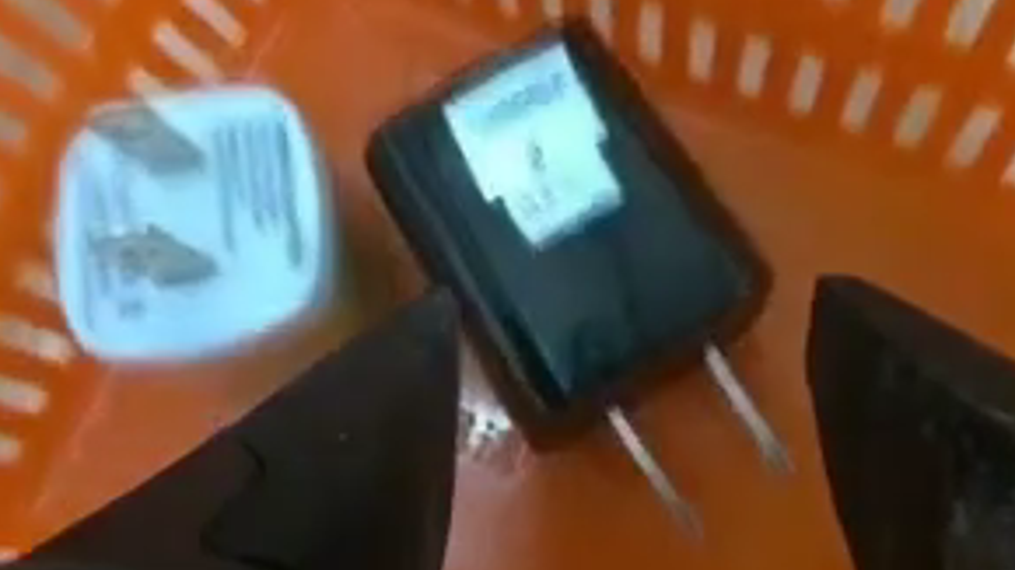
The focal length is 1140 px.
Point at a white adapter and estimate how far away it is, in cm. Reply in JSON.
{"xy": [190, 225], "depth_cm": 12.8}
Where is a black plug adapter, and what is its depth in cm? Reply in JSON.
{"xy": [565, 232], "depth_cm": 12.6}
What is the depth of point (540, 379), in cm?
12.2
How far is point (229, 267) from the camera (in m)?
0.126
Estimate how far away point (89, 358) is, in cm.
15.7
